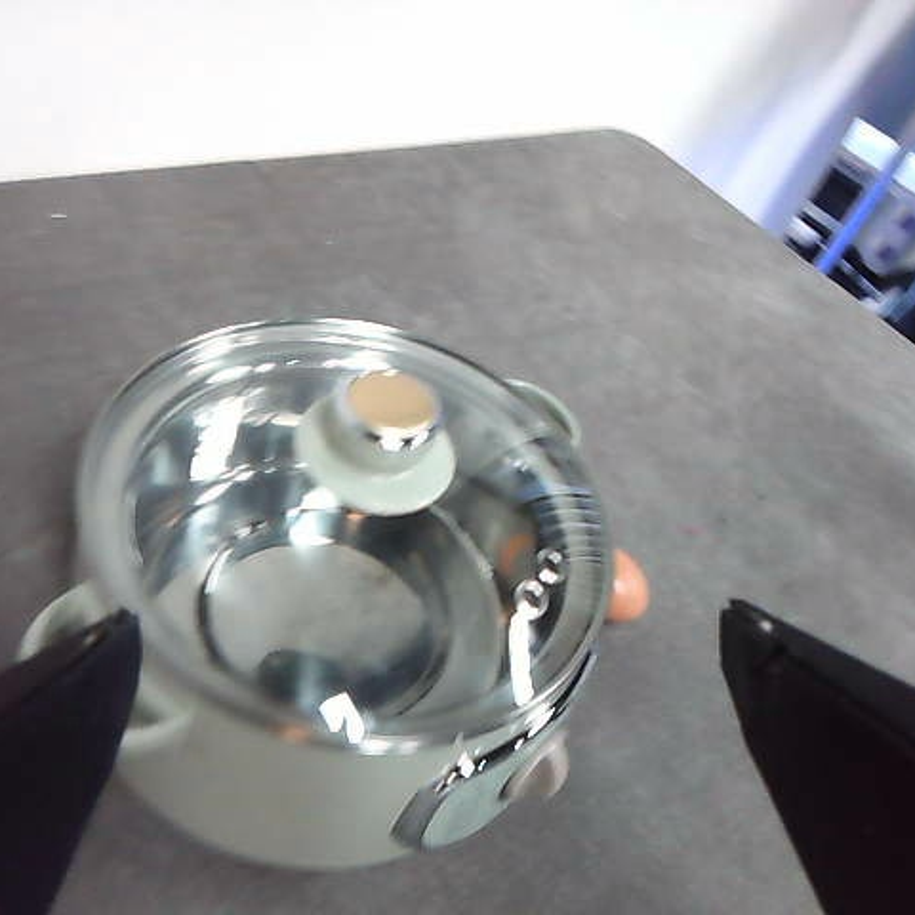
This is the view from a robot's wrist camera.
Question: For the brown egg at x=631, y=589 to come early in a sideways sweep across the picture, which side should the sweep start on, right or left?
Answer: right

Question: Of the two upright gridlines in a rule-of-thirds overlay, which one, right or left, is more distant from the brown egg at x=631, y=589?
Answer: left

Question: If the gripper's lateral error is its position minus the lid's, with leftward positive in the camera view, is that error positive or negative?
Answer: negative

